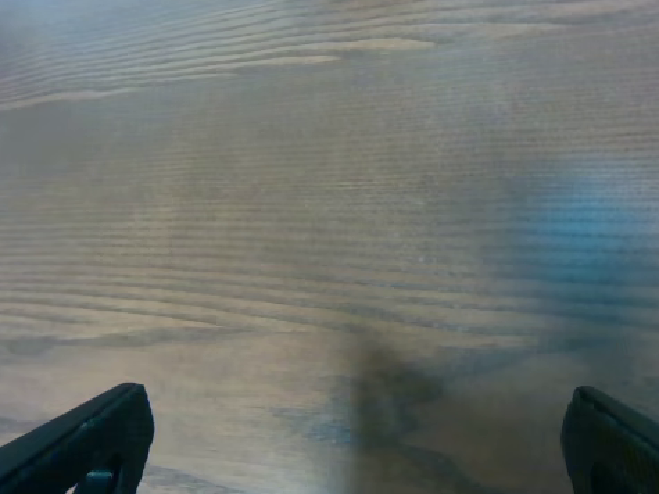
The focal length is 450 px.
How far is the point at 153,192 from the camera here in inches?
11.19

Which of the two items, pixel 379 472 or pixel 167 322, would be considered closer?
pixel 379 472

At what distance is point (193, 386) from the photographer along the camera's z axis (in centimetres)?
21.1

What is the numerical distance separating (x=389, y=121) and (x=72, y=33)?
13.57 inches

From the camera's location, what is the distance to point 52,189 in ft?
1.04

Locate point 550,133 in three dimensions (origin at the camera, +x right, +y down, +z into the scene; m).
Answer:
(0.109, -0.056, 0.216)

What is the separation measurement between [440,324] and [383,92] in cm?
14.6

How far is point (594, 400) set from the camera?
8.2 cm

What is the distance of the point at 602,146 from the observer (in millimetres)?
203

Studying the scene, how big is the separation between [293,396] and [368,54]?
0.692ft

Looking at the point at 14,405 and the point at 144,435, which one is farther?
the point at 14,405

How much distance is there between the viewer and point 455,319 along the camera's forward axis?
7.38 inches

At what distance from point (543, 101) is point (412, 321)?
13.4cm

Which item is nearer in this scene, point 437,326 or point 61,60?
point 437,326

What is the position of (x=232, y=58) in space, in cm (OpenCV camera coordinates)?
(-6.9, -13.5, 32.7)

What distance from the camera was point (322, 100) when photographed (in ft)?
0.91

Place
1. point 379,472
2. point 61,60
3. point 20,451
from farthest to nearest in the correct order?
point 61,60 > point 379,472 > point 20,451

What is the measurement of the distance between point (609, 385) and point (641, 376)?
0.01m

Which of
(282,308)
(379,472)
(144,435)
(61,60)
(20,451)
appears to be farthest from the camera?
(61,60)

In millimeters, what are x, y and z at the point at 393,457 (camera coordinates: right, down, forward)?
(24, 80, 170)

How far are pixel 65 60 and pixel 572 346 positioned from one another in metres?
0.45

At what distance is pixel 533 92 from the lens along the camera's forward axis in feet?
0.76

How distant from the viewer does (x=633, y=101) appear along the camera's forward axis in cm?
21.0
